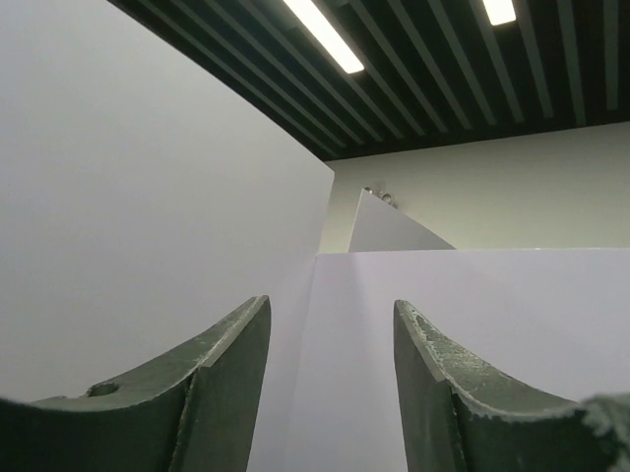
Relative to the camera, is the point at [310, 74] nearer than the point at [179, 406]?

no

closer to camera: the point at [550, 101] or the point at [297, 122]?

point at [550, 101]

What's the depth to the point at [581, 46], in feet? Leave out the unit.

7.5

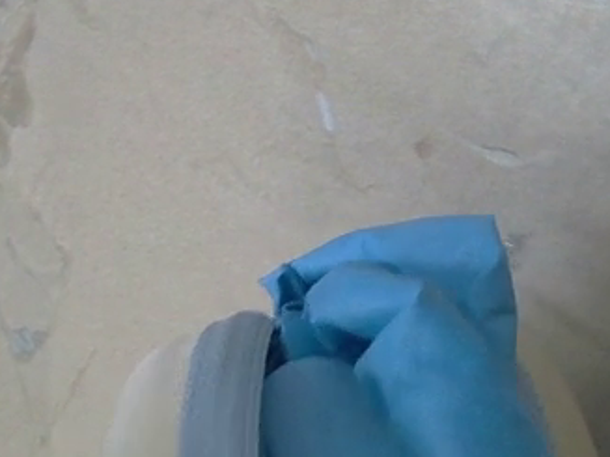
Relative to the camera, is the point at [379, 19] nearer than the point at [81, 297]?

yes

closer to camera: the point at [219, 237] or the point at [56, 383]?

point at [219, 237]

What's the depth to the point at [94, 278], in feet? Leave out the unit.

0.8

